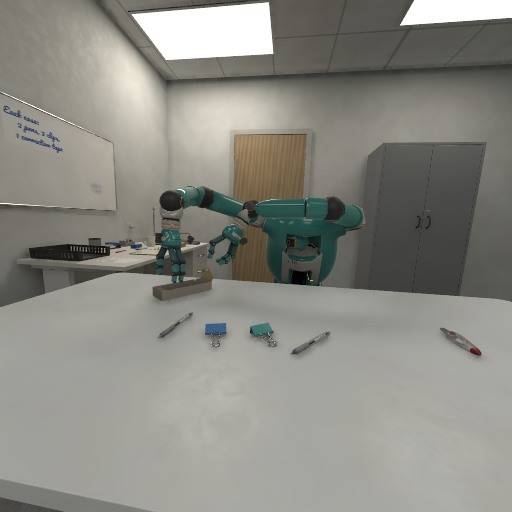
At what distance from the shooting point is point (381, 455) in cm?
26.7

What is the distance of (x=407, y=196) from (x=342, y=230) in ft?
5.45

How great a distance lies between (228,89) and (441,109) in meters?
2.42

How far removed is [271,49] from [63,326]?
287.7cm

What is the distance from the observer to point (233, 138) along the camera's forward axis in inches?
112.04

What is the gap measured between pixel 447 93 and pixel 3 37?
3.72m

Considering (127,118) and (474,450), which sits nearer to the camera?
(474,450)

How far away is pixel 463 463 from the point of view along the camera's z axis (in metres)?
0.26

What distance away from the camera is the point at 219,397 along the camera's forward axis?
34.5 cm

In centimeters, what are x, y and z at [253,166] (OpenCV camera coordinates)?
(-3.1, -111.7, 287.3)

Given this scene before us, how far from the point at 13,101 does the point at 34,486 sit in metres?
1.94

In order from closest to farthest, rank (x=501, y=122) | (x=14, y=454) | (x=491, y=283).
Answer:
(x=14, y=454) < (x=501, y=122) < (x=491, y=283)

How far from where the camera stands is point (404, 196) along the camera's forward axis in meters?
2.29

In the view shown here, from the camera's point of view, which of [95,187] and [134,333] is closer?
[134,333]

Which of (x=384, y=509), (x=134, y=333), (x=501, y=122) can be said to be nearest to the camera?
(x=384, y=509)

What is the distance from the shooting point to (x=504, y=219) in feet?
8.54

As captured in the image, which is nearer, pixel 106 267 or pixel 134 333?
pixel 134 333

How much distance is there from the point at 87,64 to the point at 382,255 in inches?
120.82

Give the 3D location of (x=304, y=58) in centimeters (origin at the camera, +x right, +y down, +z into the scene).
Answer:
(50.8, -206.9, 241.1)

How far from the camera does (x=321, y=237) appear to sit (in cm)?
110.2

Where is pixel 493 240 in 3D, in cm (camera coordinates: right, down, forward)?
(273.3, -17.8, 264.8)

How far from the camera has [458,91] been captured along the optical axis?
2481 mm

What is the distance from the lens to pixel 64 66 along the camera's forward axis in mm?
1603
